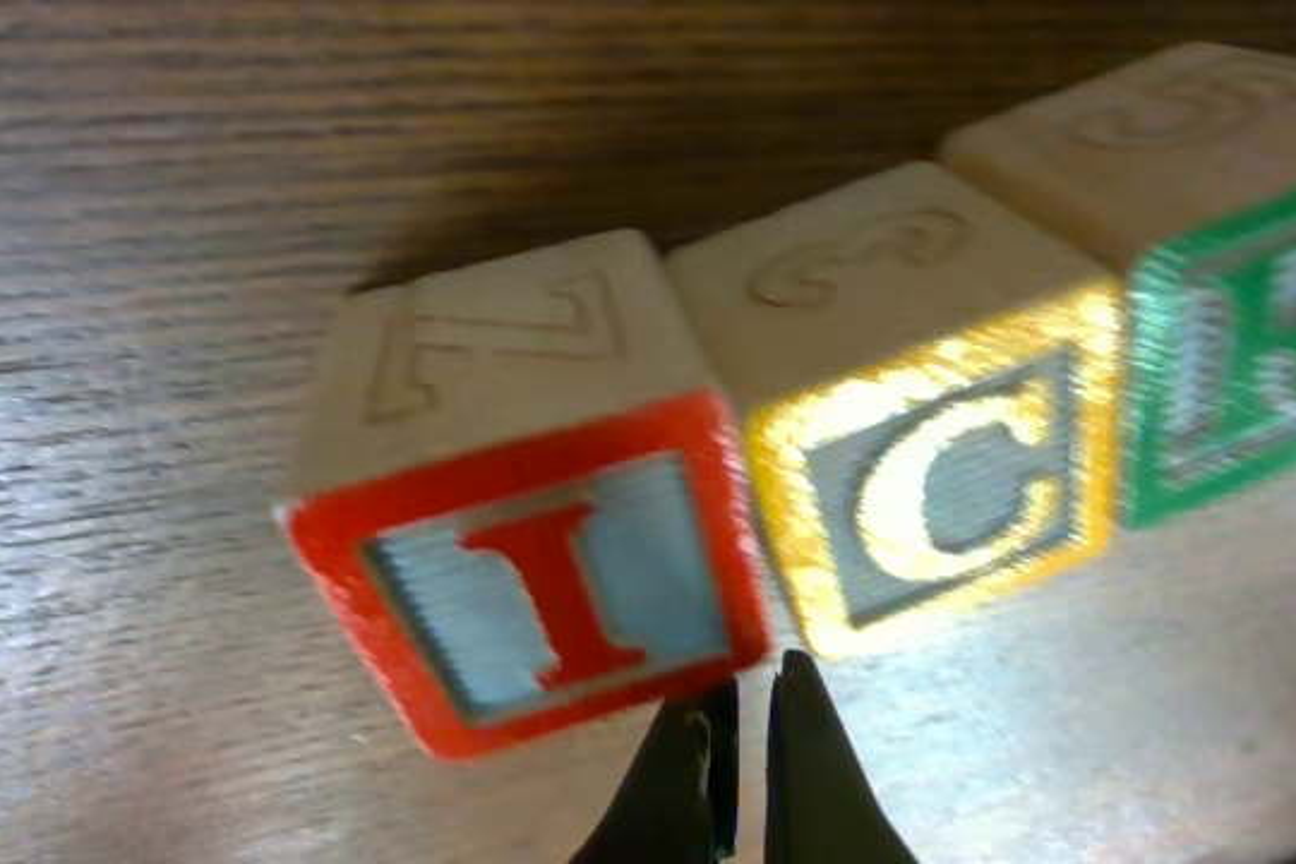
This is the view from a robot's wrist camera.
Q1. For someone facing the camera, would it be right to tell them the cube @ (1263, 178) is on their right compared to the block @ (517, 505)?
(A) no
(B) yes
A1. A

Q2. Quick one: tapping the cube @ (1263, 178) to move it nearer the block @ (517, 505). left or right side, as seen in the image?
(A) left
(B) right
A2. B

